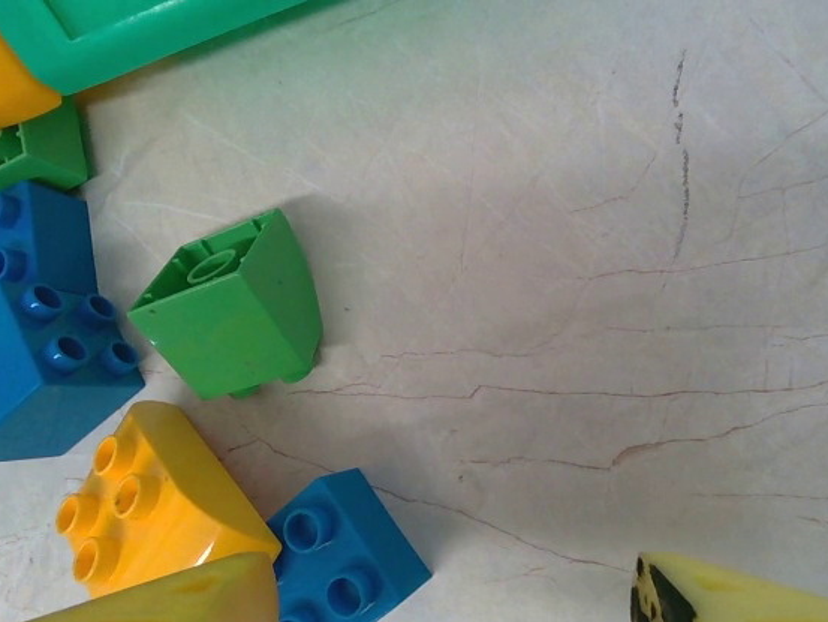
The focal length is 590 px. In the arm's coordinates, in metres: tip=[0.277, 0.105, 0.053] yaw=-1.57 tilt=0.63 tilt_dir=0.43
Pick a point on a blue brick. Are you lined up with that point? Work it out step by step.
Blue brick: pixel (29, 228)
Spot straight below the gripper: (506, 535)
Offset right in the image ~ -0.127 m
Offset up in the image ~ 0.080 m
Image right, in the arm's axes = (cos(yaw), sin(yaw)) = (cos(-1.57), sin(-1.57)) = (0.001, -1.000)
Image up, in the arm's axes = (-sin(yaw), cos(yaw)) = (1.000, 0.001)
Move = offset right * image right + offset up * image up = -0.127 * (0.001, -1.000) + 0.080 * (1.000, 0.001) = (0.080, 0.127) m
Target = tip + move = (0.277, 0.105) + (0.080, 0.127) = (0.357, 0.232) m
Distance to move = sqrt(0.080**2 + 0.127**2) = 0.150 m
Lined up (within 0.02 m)? 0.150 >= 0.02, so no
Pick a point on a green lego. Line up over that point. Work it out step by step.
Green lego: pixel (229, 311)
Spot straight below the gripper: (506, 535)
Offset right in the image ~ -0.055 m
Offset up in the image ~ 0.051 m
Image right, in the arm's axes = (cos(yaw), sin(yaw)) = (cos(-1.57), sin(-1.57)) = (0.001, -1.000)
Image up, in the arm's axes = (-sin(yaw), cos(yaw)) = (1.000, 0.001)
Move = offset right * image right + offset up * image up = -0.055 * (0.001, -1.000) + 0.051 * (1.000, 0.001) = (0.051, 0.055) m
Target = tip + move = (0.277, 0.105) + (0.051, 0.055) = (0.328, 0.160) m
Distance to move = sqrt(0.051**2 + 0.055**2) = 0.075 m
Lined up before the move (within 0.02 m)? 0.075 >= 0.02, so no
